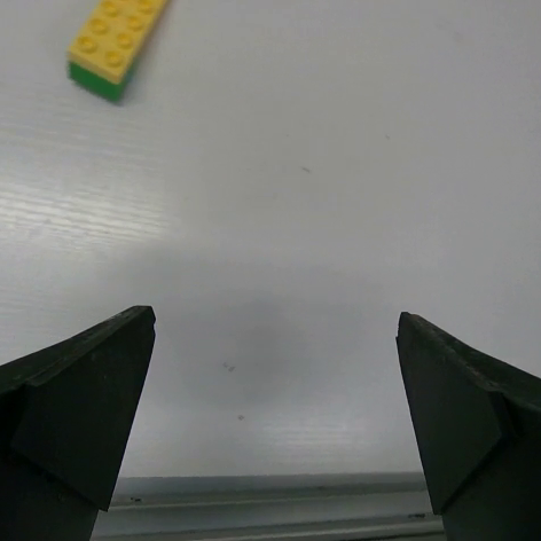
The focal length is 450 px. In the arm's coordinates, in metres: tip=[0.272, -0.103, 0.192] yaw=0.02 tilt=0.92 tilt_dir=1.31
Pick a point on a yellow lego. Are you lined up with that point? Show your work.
Yellow lego: pixel (103, 51)
Spot straight below the gripper: (197, 289)
Error right in the image ≈ -0.062 m
Error up in the image ≈ 0.147 m
Image right, in the arm's axes = (cos(yaw), sin(yaw)) = (cos(0.02), sin(0.02)) = (1.000, 0.020)
Image up, in the arm's axes = (-sin(yaw), cos(yaw)) = (-0.020, 1.000)
Move = error right · image right + error up · image up = -0.062 · (1.000, 0.020) + 0.147 · (-0.020, 1.000) = (-0.065, 0.146) m
Goal = tip + move = (0.272, -0.103) + (-0.065, 0.146) = (0.207, 0.043) m
Length of the move = √((-0.065)² + 0.146²) = 0.160 m
Lined up (within 0.02 m)? 0.160 ≥ 0.02, so no
